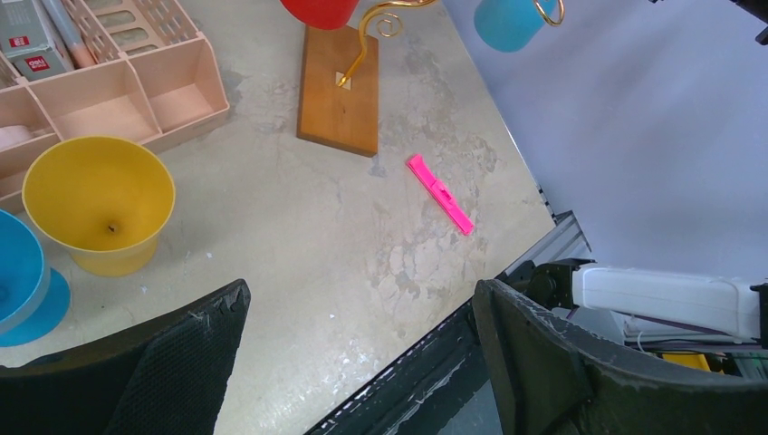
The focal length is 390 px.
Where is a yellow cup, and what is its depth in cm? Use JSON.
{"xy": [97, 190], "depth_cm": 31.3}
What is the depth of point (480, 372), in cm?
58.9
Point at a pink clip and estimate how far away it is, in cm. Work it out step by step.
Location: (433, 185)
Edges: (412, 158), (470, 231)
Size in pixels = sqrt((470 - 412)**2 + (231 - 158)**2) = 93 px
True size ~ 15.8 cm
Distance = focal length * true size / size in pixels = 390 * 15.8 / 93 = 66.3 cm
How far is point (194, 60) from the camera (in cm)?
43.2
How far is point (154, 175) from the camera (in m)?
0.296
